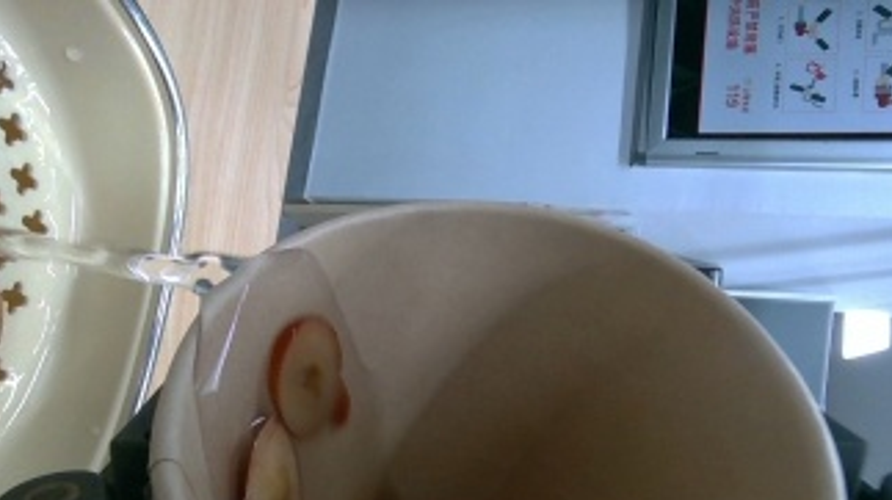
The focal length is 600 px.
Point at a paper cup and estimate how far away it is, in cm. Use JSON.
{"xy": [595, 415], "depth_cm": 10.6}
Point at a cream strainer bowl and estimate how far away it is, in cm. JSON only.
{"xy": [84, 277], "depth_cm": 15.5}
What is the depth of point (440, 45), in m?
1.590
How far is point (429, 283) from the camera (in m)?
0.101
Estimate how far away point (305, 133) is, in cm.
166.2
